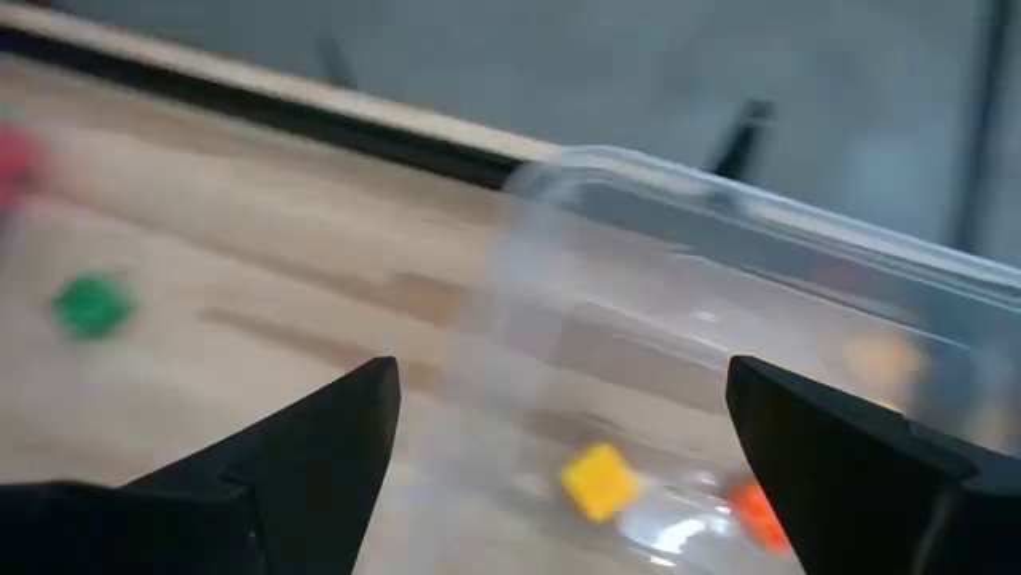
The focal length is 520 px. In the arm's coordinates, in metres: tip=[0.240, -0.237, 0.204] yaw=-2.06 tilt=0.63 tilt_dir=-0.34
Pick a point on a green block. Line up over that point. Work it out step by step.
Green block: pixel (93, 309)
Going straight down, the gripper lands at: (575, 410)
Offset right in the image ≈ -0.316 m
Offset up in the image ≈ 0.064 m
Image right, in the arm's axes = (cos(yaw), sin(yaw)) = (cos(-2.06), sin(-2.06)) = (-0.470, -0.883)
Image up, in the arm's axes = (-sin(yaw), cos(yaw)) = (0.883, -0.470)
Move = offset right × image right + offset up × image up = -0.316 × (-0.470, -0.883) + 0.064 × (0.883, -0.470) = (0.205, 0.249) m
Target = tip + move = (0.240, -0.237) + (0.205, 0.249) = (0.445, 0.012) m
Distance to move = √(0.205² + 0.249²) = 0.323 m
Lined up already (within 0.02 m)? 0.323 ≥ 0.02, so no
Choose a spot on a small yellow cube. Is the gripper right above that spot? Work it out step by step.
Small yellow cube: pixel (600, 481)
Going straight down, the gripper lands at: (575, 410)
Offset right in the image ≈ 0.012 m
Offset up in the image ≈ -0.037 m
Image right, in the arm's axes = (cos(yaw), sin(yaw)) = (cos(-2.06), sin(-2.06)) = (-0.470, -0.883)
Image up, in the arm's axes = (-sin(yaw), cos(yaw)) = (0.883, -0.470)
Move = offset right × image right + offset up × image up = 0.012 × (-0.470, -0.883) + (-0.037) × (0.883, -0.470) = (-0.038, 0.007) m
Target = tip + move = (0.240, -0.237) + (-0.038, 0.007) = (0.202, -0.230) m
Distance to move = √((-0.038)² + 0.007²) = 0.039 m
Lined up (within 0.02 m)? 0.039 ≥ 0.02, so no
